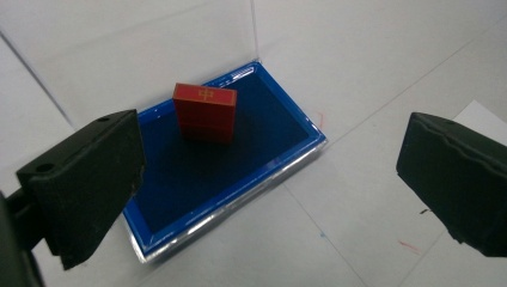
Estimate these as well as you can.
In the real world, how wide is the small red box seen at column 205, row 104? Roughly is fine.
3 cm.
